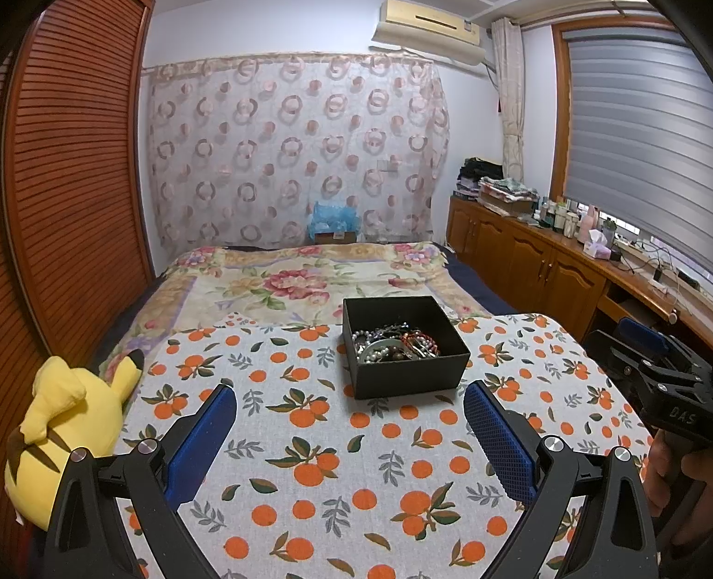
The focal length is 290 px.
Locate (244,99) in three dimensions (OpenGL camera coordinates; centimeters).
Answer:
(-78.4, 136.9, -157.9)

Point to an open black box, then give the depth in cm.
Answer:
(413,372), 28.7 cm

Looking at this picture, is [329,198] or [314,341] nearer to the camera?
[314,341]

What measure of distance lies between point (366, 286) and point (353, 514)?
1.005 m

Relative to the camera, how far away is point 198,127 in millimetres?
1577

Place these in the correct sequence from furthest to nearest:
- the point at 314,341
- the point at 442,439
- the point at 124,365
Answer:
the point at 124,365 → the point at 314,341 → the point at 442,439

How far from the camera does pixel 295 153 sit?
6.124ft

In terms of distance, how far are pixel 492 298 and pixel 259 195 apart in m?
1.694

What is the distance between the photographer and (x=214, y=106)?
1.540 meters

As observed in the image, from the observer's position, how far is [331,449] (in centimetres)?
24.1

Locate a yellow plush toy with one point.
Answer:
[69, 426]

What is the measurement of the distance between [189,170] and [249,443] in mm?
2117

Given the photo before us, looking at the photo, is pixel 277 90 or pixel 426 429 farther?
pixel 277 90

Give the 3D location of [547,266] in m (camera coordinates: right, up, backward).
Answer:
(1.053, 0.143, -1.313)

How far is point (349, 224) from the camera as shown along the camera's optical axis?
2.083 m

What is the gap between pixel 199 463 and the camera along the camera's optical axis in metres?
0.065

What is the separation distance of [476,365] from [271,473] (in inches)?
11.38

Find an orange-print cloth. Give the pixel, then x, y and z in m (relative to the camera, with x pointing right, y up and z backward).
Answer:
(332, 453), at (-0.022, -0.155, -0.237)

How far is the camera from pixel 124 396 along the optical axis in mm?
444

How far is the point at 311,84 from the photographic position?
164.4 cm

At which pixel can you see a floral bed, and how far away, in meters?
(304,273), 1.255 meters
